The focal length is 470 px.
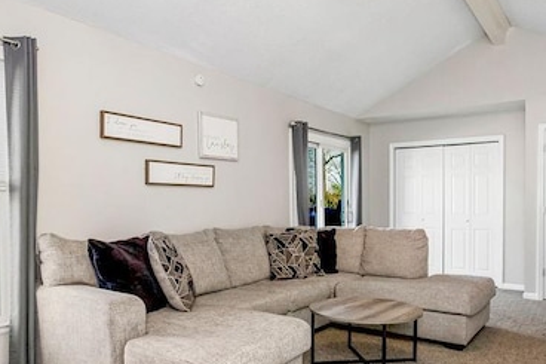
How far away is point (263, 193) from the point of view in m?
5.05

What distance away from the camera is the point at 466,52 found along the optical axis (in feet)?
19.2

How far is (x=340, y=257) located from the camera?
15.0ft

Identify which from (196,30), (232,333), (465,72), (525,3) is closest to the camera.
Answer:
(232,333)

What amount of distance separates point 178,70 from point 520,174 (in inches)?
177

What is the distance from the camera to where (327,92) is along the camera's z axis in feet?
18.5

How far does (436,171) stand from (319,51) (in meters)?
2.86

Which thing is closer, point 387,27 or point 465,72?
point 387,27

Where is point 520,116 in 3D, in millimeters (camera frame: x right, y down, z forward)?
(3190, -833, 6001)

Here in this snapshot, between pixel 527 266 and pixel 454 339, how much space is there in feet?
8.52

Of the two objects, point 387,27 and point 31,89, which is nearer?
point 31,89

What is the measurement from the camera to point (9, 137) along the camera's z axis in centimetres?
293

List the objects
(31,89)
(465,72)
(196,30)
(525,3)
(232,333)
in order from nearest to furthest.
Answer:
1. (232,333)
2. (31,89)
3. (196,30)
4. (525,3)
5. (465,72)

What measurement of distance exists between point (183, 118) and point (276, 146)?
1354 millimetres

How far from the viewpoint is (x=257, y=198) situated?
4.97 metres

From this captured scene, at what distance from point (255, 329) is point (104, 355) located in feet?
2.60

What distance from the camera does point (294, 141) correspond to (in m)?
5.37

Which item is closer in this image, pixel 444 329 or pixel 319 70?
pixel 444 329

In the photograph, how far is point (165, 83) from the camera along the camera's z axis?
13.2ft

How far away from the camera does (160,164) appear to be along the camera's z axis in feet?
12.9

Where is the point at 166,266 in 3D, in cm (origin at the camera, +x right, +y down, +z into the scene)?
(-70, 56, 307)

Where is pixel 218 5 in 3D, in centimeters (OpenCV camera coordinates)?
(-41, -134, 367)

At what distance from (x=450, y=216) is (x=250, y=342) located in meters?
5.00
